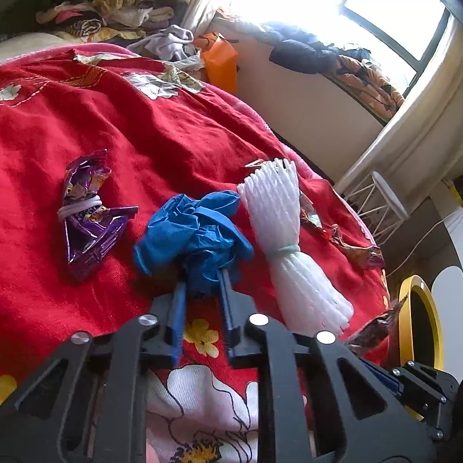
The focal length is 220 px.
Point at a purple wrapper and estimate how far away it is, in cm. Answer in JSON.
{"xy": [89, 217], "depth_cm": 10.8}
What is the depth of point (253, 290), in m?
0.139
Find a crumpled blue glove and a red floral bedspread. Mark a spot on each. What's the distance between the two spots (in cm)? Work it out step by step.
Crumpled blue glove: at (192, 235), depth ≈ 11.4 cm
Red floral bedspread: at (21, 142), depth ≈ 13.2 cm
Gap across the image ≈ 16.8 cm
Depth gap = 13.2 − 11.4 = 1.8 cm
Total distance = √(gap across the image² + depth gap²) = √(16.8² + 1.8²) = 16.9 cm
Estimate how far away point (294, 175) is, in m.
0.155
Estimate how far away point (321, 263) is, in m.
0.174
